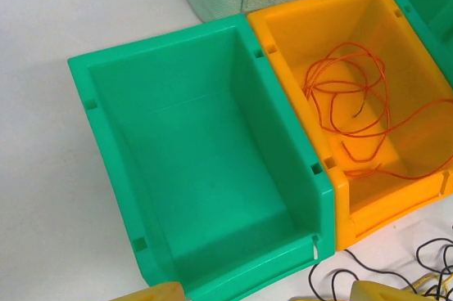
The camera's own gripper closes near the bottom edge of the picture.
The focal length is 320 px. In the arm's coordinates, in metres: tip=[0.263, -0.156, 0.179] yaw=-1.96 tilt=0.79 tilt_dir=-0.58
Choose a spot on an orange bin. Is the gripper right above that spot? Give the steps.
Orange bin: at (298, 32)
Going straight down, the gripper lands at: (232, 291)
Offset right in the image ≈ 0.048 m
Offset up in the image ≈ 0.198 m
Image right, in the arm's axes = (cos(yaw), sin(yaw)) = (cos(-1.96), sin(-1.96)) = (-0.379, -0.925)
Image up, in the arm's axes = (-sin(yaw), cos(yaw)) = (0.925, -0.379)
Move = offset right × image right + offset up × image up = 0.048 × (-0.379, -0.925) + 0.198 × (0.925, -0.379) = (0.165, -0.119) m
Goal = tip + move = (0.263, -0.156) + (0.165, -0.119) = (0.428, -0.275) m
Length of the move = √(0.165² + (-0.119)²) = 0.203 m
Lined up (within 0.02 m)? 0.203 ≥ 0.02, so no
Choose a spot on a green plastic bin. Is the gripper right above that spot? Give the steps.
Green plastic bin: at (222, 186)
Going straight down, the gripper lands at: (232, 291)
Offset right in the image ≈ -0.006 m
Offset up in the image ≈ 0.082 m
Image right, in the arm's axes = (cos(yaw), sin(yaw)) = (cos(-1.96), sin(-1.96)) = (-0.379, -0.925)
Image up, in the arm's axes = (-sin(yaw), cos(yaw)) = (0.925, -0.379)
Move = offset right × image right + offset up × image up = -0.006 × (-0.379, -0.925) + 0.082 × (0.925, -0.379) = (0.078, -0.026) m
Goal = tip + move = (0.263, -0.156) + (0.078, -0.026) = (0.341, -0.182) m
Length of the move = √(0.078² + (-0.026)²) = 0.082 m
Lined up (within 0.02 m)? 0.082 ≥ 0.02, so no
